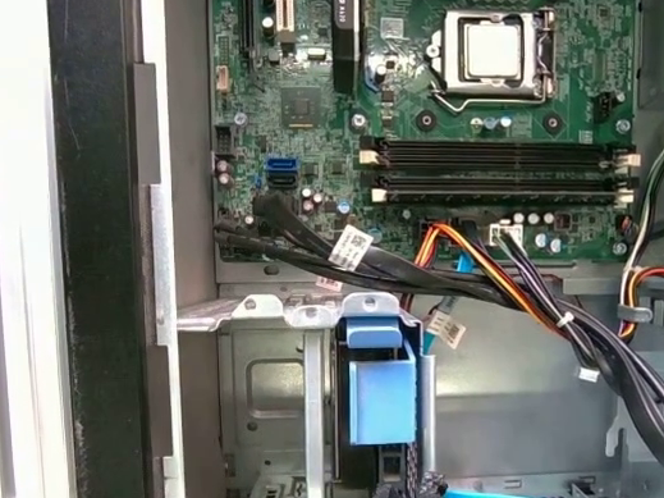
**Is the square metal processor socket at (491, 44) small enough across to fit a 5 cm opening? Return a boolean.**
true

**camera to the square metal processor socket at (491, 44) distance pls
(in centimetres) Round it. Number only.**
29

